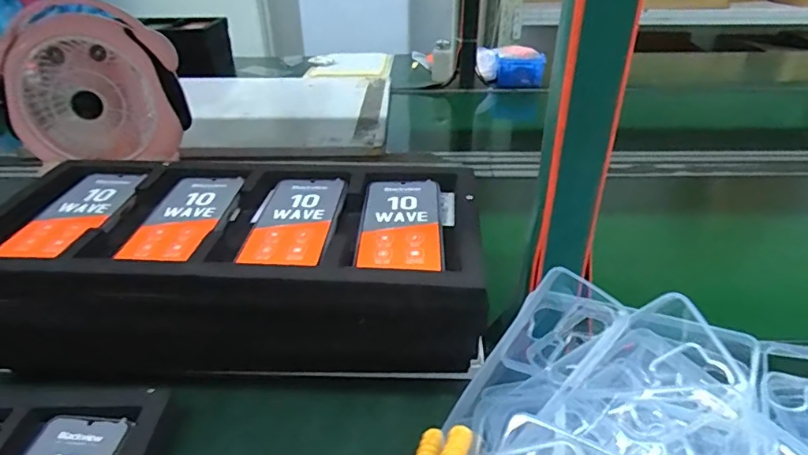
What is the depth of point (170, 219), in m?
0.528
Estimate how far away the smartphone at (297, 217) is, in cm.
52.3
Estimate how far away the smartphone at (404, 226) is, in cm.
51.4
